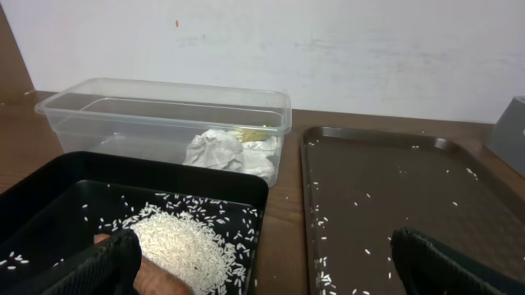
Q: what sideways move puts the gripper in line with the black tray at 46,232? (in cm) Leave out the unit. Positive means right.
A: -23.3
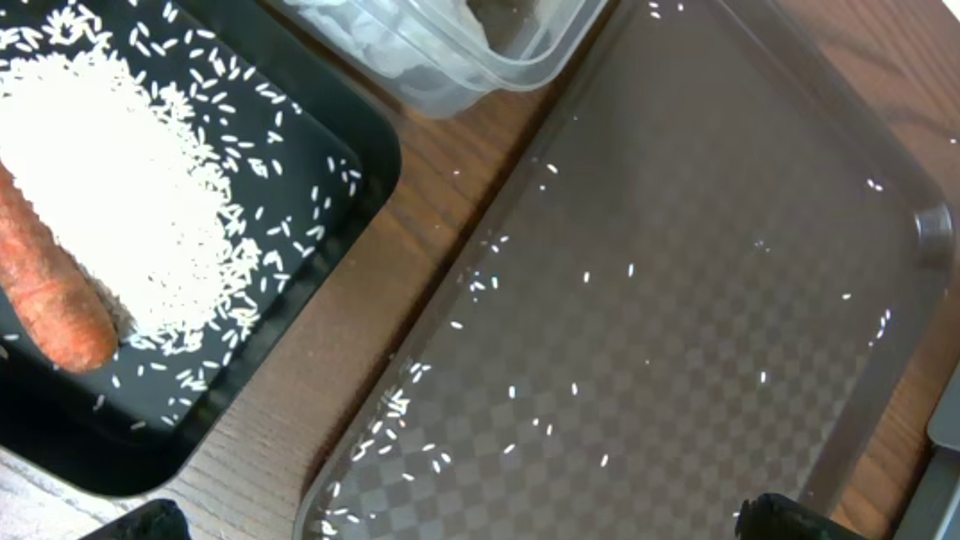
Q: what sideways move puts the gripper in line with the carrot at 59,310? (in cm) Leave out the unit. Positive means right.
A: -15.2
